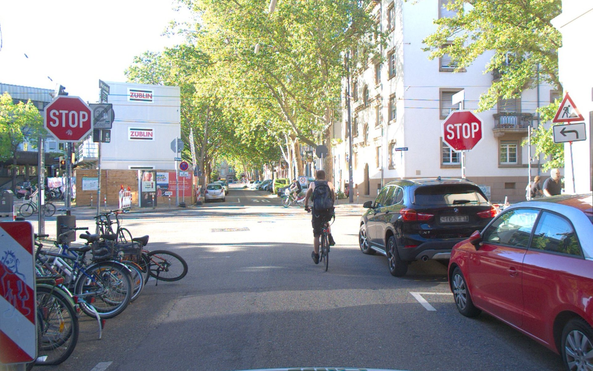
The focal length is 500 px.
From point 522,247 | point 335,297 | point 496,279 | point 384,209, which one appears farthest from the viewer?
point 384,209

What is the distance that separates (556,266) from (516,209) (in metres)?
1.12

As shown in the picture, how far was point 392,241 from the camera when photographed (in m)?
9.07

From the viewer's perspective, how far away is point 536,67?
16811 mm

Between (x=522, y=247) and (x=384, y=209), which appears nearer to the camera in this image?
(x=522, y=247)

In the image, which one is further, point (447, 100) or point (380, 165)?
point (380, 165)

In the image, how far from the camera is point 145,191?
3307cm

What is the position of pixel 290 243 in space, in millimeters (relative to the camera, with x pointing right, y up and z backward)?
(-292, -1515, -13038)

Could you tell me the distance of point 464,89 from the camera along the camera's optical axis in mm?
34610

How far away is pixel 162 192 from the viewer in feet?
122

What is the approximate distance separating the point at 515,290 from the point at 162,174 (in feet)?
115

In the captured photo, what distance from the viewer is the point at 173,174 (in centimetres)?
3751

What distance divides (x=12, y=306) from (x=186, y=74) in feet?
109

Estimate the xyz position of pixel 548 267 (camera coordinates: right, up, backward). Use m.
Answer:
(2.08, -0.68, -4.19)

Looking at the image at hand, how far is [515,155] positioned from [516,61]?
71.4ft

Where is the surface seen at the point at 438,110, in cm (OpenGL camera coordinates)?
(943, 471, -3423)

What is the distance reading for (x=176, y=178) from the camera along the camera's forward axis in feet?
123

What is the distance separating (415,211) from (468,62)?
750 cm

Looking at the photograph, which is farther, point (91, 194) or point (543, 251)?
point (91, 194)

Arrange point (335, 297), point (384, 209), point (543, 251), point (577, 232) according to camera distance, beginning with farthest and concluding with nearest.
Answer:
point (384, 209), point (335, 297), point (543, 251), point (577, 232)

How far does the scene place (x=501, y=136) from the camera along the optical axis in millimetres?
34919

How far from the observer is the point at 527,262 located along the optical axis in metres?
4.50

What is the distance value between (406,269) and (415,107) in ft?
88.2
